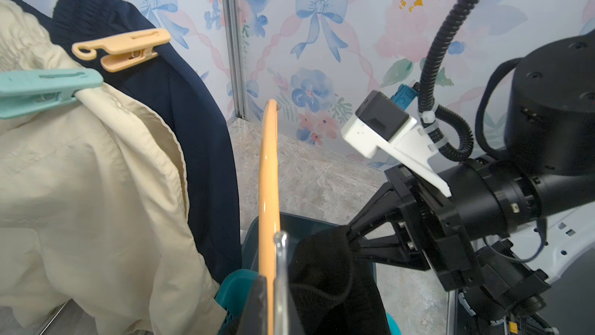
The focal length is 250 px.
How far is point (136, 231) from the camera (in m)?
0.252
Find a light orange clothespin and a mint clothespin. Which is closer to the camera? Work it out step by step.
Light orange clothespin: pixel (128, 47), depth ~ 19.0 cm
Mint clothespin: pixel (28, 91), depth ~ 14.1 cm
Depths: 14.1 < 19.0
Closer: mint clothespin
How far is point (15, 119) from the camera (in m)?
0.189
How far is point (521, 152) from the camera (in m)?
0.174
